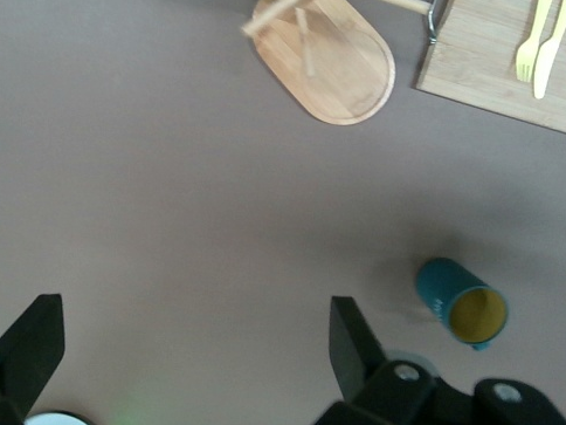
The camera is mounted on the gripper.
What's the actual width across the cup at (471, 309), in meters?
0.075 m.
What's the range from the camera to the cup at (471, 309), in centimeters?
61.1 cm.
